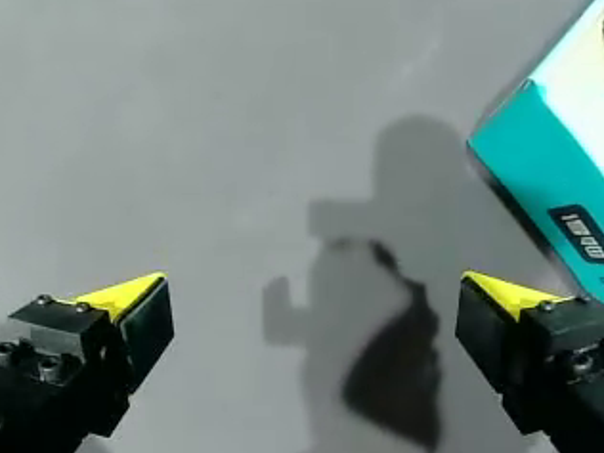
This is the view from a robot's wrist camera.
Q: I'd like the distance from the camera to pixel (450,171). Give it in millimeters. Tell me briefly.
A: Measured from the camera, pixel (450,171) is 310 millimeters away.
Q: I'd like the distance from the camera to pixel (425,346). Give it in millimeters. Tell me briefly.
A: Measured from the camera, pixel (425,346) is 312 millimeters away.
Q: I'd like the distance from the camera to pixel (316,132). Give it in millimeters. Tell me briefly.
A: Measured from the camera, pixel (316,132) is 328 millimeters away.
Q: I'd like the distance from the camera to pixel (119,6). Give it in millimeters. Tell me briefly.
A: Measured from the camera, pixel (119,6) is 364 millimeters away.
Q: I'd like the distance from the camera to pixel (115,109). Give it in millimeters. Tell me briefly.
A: Measured from the camera, pixel (115,109) is 359 millimeters away.
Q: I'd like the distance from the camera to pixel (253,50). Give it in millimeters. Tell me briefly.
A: Measured from the camera, pixel (253,50) is 338 millimeters away.
